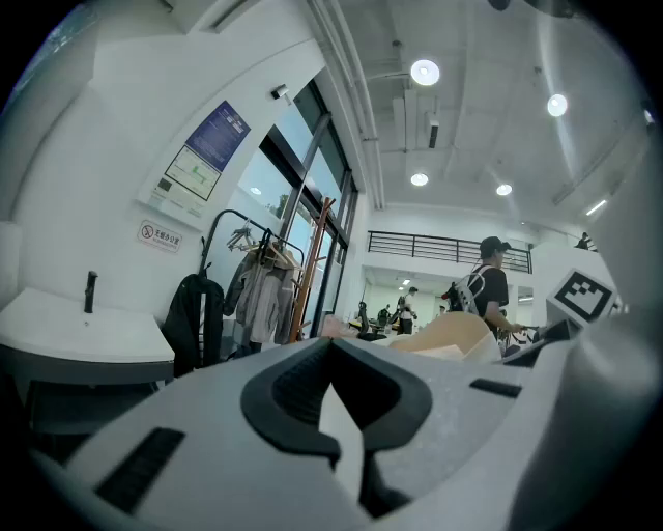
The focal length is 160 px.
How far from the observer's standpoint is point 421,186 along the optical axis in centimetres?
467.8

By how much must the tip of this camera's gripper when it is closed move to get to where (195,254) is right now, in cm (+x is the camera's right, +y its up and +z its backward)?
(-79.7, 9.7, -64.3)

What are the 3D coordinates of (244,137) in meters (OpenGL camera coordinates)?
(-0.614, 0.903, -0.873)

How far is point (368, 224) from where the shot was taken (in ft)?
17.391

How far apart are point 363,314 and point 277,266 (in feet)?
8.112

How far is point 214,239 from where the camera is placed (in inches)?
44.51

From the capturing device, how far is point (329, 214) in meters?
2.898

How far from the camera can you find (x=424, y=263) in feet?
15.079

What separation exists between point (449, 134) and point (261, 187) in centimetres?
488.6

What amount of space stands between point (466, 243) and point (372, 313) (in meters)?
4.128

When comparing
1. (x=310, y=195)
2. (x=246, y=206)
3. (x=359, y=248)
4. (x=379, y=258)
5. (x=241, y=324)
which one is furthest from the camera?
(x=379, y=258)

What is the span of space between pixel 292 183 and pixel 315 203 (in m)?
0.598

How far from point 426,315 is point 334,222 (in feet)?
15.566

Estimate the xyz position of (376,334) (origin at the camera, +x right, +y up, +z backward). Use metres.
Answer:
(1.004, -1.565, -3.128)

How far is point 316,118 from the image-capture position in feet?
7.536

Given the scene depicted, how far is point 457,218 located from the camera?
15.086 feet

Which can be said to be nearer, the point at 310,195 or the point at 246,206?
the point at 246,206

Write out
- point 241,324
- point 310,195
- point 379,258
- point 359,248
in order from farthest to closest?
point 379,258 > point 359,248 > point 310,195 > point 241,324

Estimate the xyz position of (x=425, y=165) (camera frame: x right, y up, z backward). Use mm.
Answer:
(2947, 2993, -3959)

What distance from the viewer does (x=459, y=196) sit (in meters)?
4.424

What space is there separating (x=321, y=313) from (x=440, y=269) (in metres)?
3.978

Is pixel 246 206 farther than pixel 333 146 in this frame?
No

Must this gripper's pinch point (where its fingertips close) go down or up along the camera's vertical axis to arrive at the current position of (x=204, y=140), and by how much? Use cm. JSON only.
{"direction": "up", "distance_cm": 77.1}

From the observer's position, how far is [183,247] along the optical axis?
0.683 m

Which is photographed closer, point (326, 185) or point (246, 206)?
point (246, 206)

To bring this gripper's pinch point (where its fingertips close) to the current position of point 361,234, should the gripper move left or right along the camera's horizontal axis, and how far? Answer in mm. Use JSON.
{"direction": "right", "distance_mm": 884}

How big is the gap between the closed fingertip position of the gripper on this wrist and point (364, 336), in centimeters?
327.6
